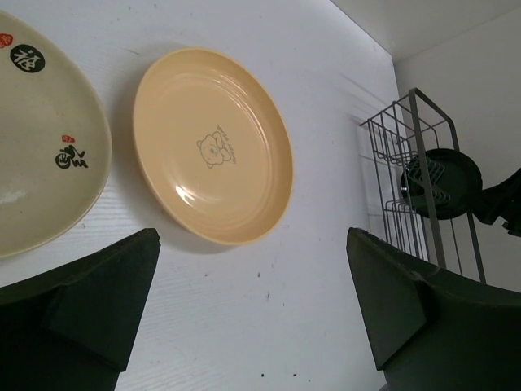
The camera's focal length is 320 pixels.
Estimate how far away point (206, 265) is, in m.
0.303
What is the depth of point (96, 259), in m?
0.104
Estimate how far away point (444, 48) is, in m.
0.783
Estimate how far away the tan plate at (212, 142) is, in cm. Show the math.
Actual size ≈ 19.2 cm
Opposite edges: (181, 50), (245, 242)
Size in the image = √((245 − 181)² + (242 − 50)²) = 202 px
Depth = focal length × actual size ÷ size in the image = 320 × 19.2 ÷ 202 = 30.4 cm
